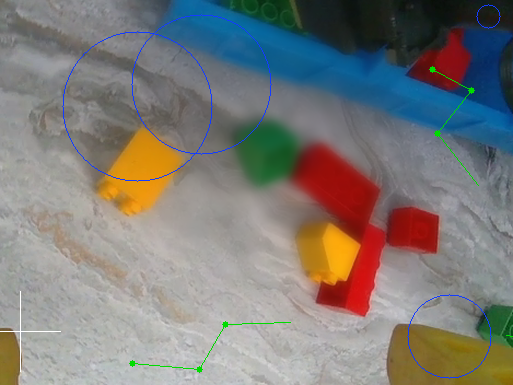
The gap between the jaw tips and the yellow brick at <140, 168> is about 16.3 cm.
